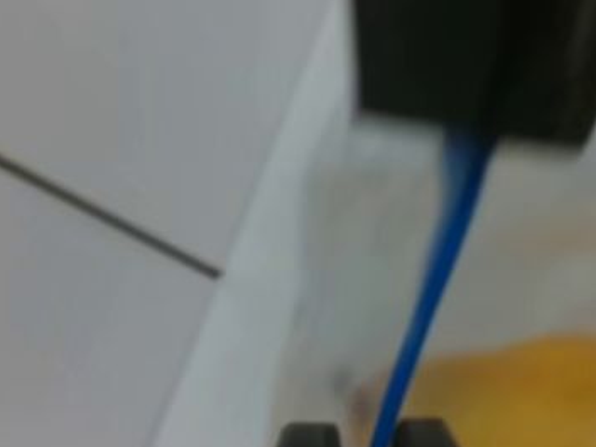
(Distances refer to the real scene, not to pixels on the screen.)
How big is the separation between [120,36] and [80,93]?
0.116ft

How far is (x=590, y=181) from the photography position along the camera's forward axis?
349mm

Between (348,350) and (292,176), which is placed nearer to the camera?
(348,350)

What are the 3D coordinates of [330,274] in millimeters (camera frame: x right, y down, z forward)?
(14, 22, 452)

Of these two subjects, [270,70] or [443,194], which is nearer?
[443,194]

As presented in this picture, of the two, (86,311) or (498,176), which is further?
(86,311)

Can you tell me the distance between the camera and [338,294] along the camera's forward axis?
0.439 meters

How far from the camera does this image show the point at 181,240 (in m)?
0.514

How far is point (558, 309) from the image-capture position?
13.25 inches

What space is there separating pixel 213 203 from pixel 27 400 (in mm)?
132

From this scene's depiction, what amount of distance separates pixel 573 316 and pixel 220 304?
228 mm

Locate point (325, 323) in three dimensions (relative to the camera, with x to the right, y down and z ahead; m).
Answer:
(0.012, 0.043, 0.437)

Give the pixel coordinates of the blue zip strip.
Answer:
(422,312)

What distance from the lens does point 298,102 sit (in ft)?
1.794

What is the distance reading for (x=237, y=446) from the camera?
45.0cm

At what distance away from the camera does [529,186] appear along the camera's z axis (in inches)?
14.69

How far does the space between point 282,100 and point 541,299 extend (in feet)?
0.796

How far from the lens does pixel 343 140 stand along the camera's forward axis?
491mm
